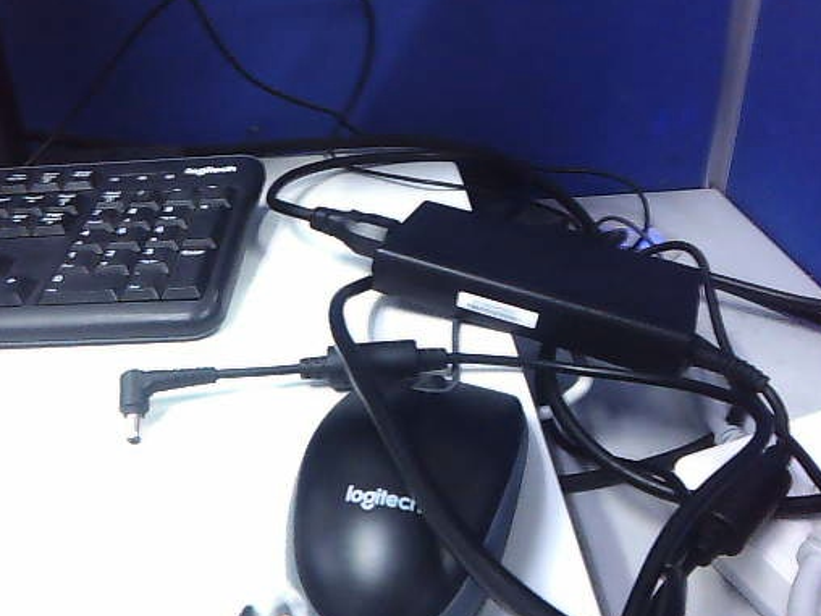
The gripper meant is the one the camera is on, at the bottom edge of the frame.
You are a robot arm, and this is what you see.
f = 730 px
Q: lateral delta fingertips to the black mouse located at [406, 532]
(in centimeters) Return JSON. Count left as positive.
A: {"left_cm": -2.6}
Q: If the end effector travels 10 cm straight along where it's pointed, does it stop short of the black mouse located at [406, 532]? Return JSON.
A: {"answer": false}
